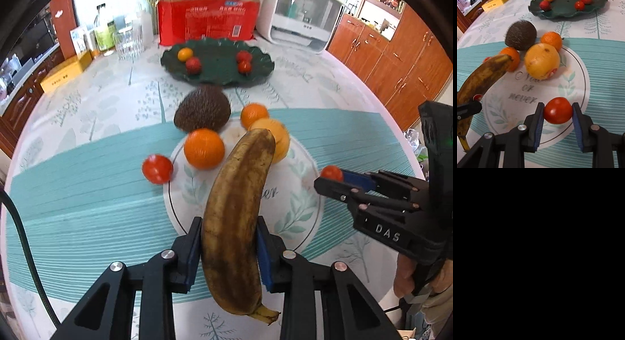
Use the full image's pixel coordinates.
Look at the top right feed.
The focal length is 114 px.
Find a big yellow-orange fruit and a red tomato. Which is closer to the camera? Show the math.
Big yellow-orange fruit: pixel (542, 61), depth ≈ 14.7 cm
Red tomato: pixel (558, 110), depth ≈ 10.4 cm
Comparison: 10.4 < 14.7
Answer: red tomato
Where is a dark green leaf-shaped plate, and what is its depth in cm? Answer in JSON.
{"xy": [595, 8], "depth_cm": 22.5}
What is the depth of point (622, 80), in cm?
15.6
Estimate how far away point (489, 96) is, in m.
0.192
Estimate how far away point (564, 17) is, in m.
0.266
